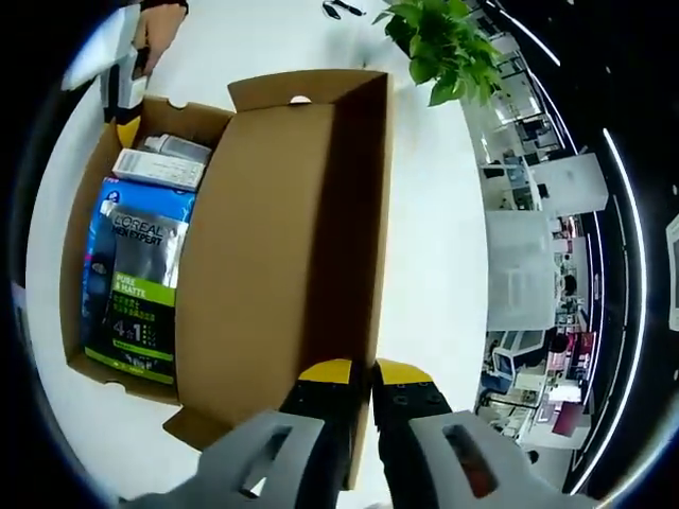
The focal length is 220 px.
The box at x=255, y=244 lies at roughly 14.9 cm from the camera.
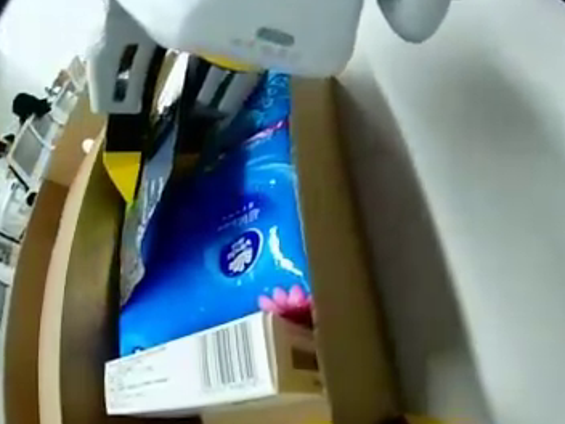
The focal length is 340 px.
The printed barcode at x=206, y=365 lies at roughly 11.7 cm from the camera.
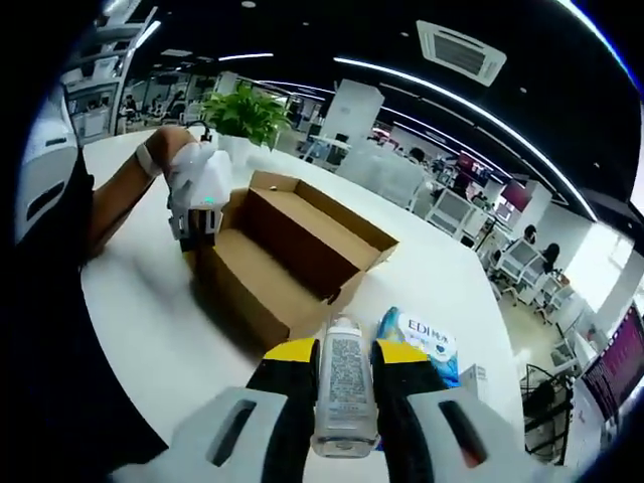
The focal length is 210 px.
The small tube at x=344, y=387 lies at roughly 7.5 cm from the camera.
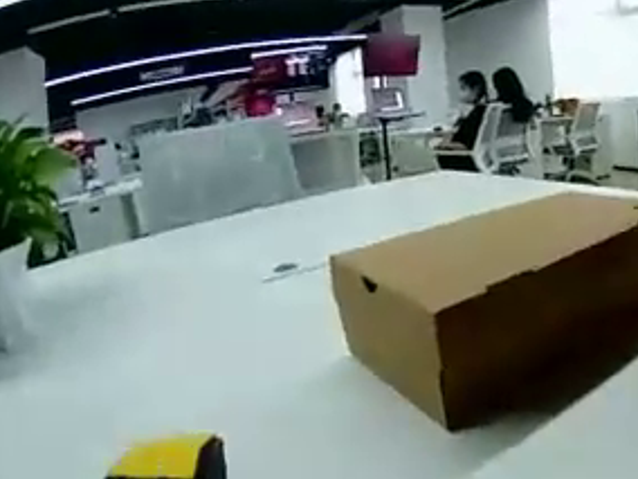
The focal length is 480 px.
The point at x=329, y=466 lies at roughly 27.1 cm from the camera.
